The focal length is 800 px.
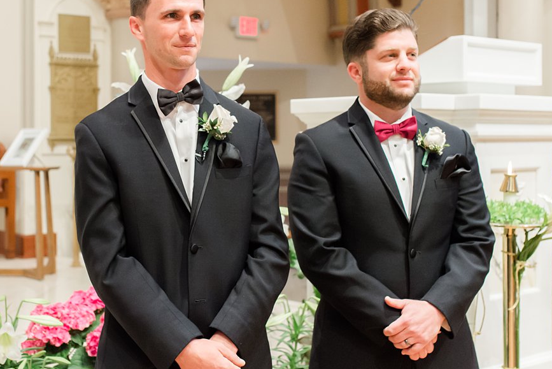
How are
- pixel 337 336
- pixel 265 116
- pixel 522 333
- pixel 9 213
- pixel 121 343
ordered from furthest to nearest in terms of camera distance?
pixel 265 116
pixel 9 213
pixel 522 333
pixel 337 336
pixel 121 343

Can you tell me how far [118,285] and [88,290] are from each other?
3.72ft

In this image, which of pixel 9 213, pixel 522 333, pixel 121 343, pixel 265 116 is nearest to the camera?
pixel 121 343

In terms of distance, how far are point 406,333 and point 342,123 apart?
547 mm

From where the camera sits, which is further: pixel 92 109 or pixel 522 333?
pixel 92 109

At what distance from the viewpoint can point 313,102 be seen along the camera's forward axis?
9.55ft

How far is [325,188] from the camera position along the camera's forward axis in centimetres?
201

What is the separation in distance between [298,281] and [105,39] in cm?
280

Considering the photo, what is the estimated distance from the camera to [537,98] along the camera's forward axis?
3.14 m

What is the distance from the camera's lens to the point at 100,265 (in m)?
1.66

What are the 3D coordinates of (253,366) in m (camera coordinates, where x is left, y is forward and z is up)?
(0.05, 1.75, -0.39)

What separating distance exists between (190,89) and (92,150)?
0.25 metres

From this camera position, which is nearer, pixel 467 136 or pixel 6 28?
pixel 467 136

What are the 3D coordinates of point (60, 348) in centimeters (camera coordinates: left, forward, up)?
(70, 258, -54)

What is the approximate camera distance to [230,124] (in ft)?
5.60

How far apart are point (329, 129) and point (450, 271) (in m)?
0.46

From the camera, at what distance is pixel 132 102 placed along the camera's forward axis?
5.75 feet

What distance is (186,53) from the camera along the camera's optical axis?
1.68 m

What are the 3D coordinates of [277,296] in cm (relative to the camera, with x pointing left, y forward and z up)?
(0, 176, -24)

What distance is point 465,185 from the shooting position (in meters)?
2.13

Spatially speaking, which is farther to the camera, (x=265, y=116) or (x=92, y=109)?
(x=265, y=116)

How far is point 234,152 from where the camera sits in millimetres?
1726

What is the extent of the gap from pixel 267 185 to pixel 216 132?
0.19m
